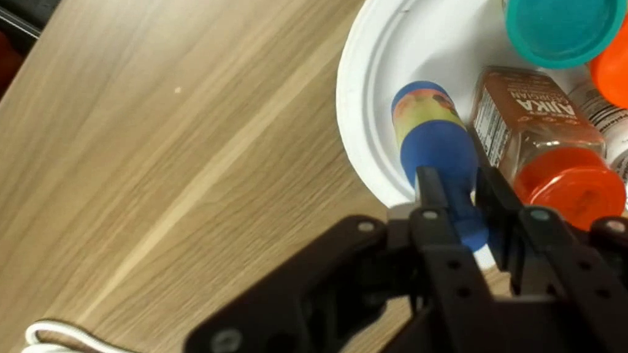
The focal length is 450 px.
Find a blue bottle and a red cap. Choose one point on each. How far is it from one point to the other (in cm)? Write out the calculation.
Blue bottle: pixel (434, 139), depth ≈ 18.0 cm
Red cap: pixel (565, 182), depth ≈ 18.1 cm
Difference in the image plane ≈ 5.6 cm
Depth difference = 18.1 - 18.0 = 0.1 cm
Straight-line distance = √(difference in the image plane² + depth difference²) = √(5.6² + 0.1²) = 5.6 cm
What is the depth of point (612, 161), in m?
0.224
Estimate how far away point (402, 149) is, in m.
0.193
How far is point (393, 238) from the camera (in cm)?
12.4
